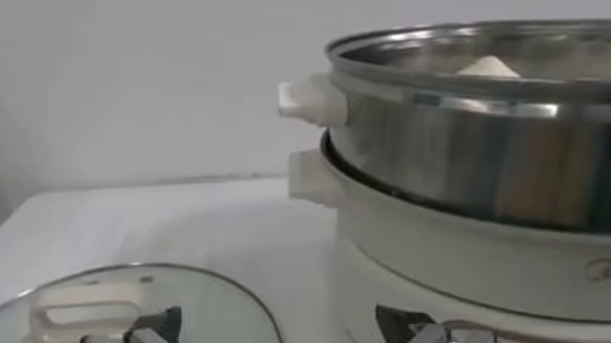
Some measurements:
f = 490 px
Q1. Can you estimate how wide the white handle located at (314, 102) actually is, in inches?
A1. About 1.8 inches across.

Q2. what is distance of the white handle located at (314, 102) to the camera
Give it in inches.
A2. It's about 12.6 inches away.

